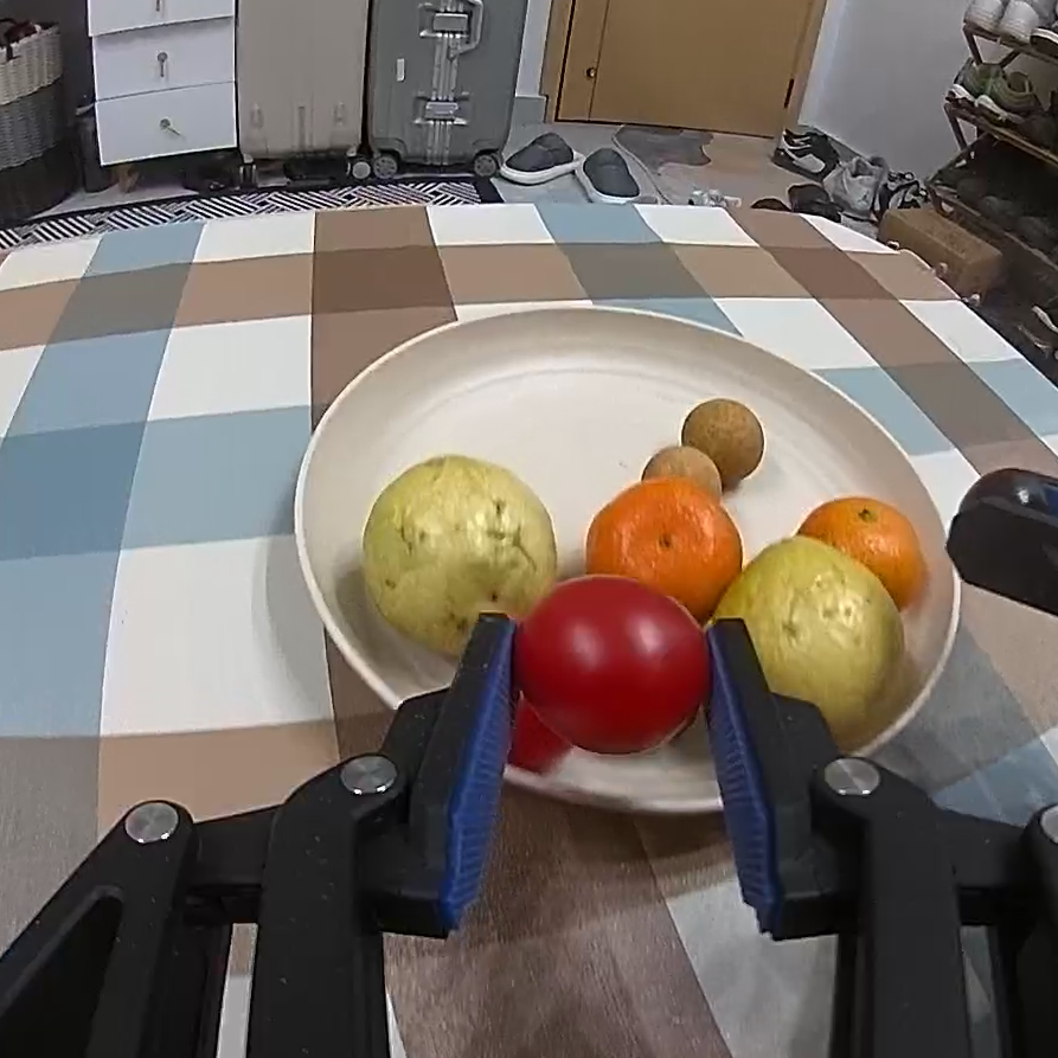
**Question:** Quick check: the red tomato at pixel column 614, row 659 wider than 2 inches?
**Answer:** no

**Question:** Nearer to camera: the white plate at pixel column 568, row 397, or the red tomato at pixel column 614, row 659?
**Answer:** red tomato

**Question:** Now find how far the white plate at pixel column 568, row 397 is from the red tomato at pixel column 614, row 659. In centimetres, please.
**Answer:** 17.1

